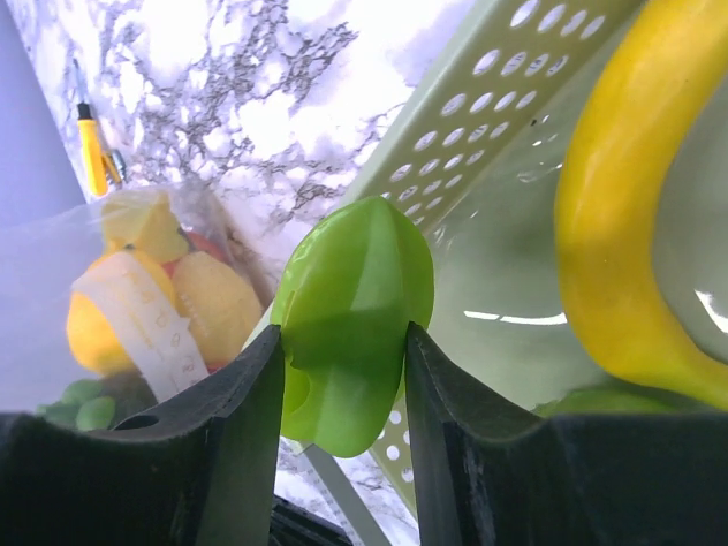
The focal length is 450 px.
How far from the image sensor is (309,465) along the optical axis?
24.0 cm

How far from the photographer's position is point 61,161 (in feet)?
2.147

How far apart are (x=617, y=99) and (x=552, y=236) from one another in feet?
0.235

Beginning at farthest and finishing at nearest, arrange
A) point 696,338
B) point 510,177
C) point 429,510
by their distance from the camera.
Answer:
point 510,177 > point 696,338 > point 429,510

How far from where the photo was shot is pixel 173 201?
413 mm

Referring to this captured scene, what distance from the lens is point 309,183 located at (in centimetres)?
29.5

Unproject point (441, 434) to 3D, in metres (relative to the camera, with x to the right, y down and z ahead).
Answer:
(0.012, 0.025, 0.070)

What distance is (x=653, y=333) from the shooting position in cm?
15.1

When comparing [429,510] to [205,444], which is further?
[429,510]

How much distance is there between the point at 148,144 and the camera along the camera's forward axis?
43.8 centimetres

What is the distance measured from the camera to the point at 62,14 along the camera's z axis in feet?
1.562

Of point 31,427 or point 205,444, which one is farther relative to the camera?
point 205,444

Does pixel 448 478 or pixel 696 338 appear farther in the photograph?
pixel 696 338

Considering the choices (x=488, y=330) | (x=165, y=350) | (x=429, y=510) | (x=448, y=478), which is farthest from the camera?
(x=165, y=350)

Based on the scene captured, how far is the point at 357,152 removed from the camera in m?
0.259

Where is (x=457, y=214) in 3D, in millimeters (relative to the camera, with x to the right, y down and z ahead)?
(46, -28, 221)

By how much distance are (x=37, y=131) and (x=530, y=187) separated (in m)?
0.716

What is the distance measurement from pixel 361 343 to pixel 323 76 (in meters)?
0.180

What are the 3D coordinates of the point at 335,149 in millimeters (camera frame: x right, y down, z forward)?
(-17, -74, 270)

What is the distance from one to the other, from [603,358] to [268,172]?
0.800ft

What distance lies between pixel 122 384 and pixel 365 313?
7.64 inches

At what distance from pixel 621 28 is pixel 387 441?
221 mm

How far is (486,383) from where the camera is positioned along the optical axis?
0.242 meters
